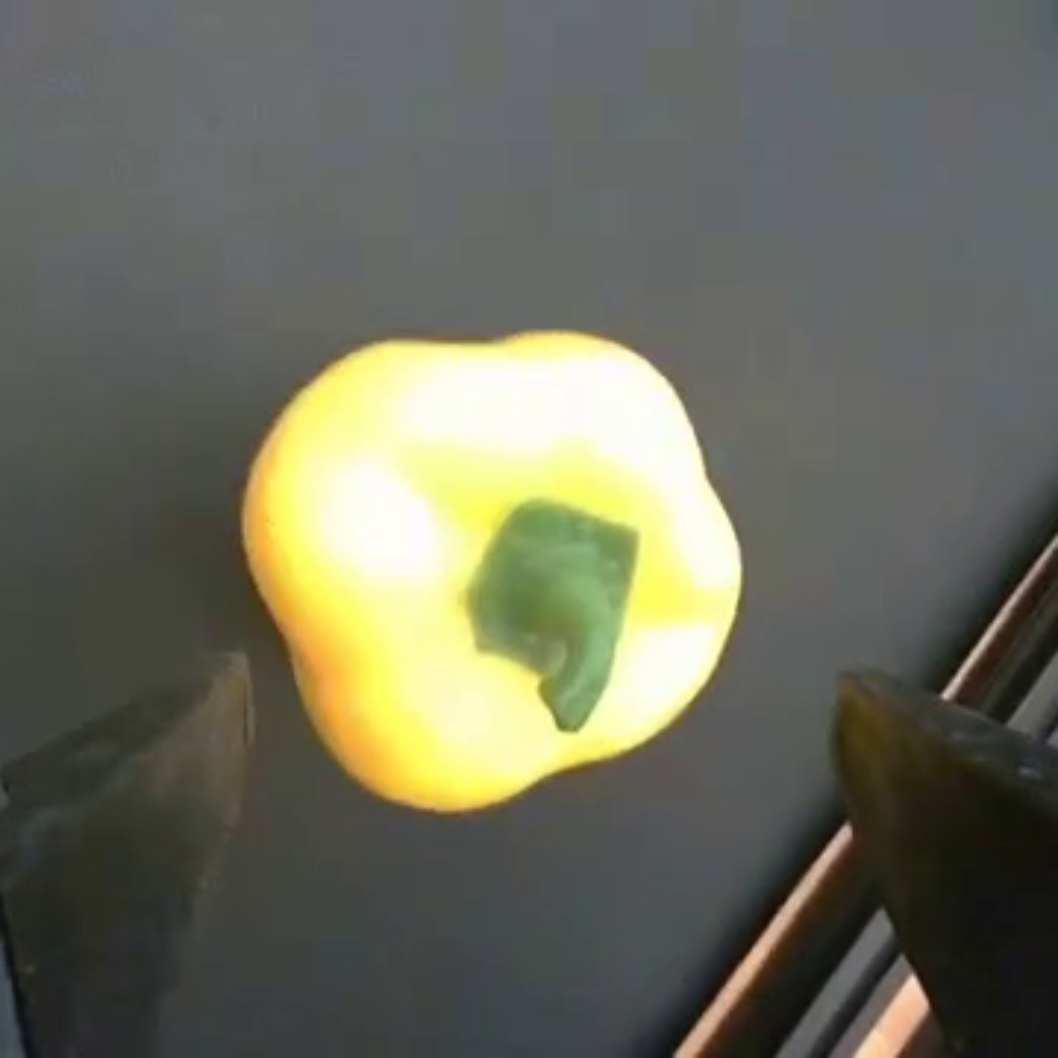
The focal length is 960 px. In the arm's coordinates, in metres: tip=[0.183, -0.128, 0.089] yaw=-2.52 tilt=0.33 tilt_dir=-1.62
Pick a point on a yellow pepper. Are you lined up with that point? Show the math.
Yellow pepper: at (489, 565)
Where the gripper would land: (498, 647)
Gap right in the picture ≈ -0.001 m
Gap up in the picture ≈ 0.012 m
Picture right, in the arm's axes = (cos(yaw), sin(yaw)) = (cos(-2.52), sin(-2.52)) = (-0.813, -0.582)
Picture up, in the arm's axes = (-sin(yaw), cos(yaw)) = (0.582, -0.813)
Move = gap right * picture right + gap up * picture up = -0.001 * (-0.813, -0.582) + 0.012 * (0.582, -0.813) = (0.008, -0.009) m
Goal = tip + move = (0.183, -0.128) + (0.008, -0.009) = (0.191, -0.137) m
Length of the move = sqrt(0.008^2 + (-0.009)^2) = 0.012 m
Lined up (within 0.02 m)? 0.012 < 0.02, so yes
